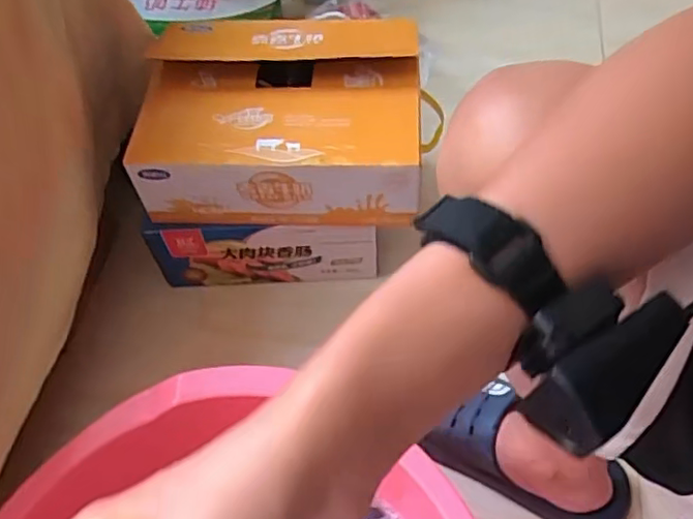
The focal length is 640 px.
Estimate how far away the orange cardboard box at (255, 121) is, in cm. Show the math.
Edges: (132, 131), (422, 131)
Physical size: about 37.5 cm
Size in the image = 422 - 132 = 290 px
Depth = focal length * physical size / size in the image = 640 * 37.5 / 290 = 82.8 cm
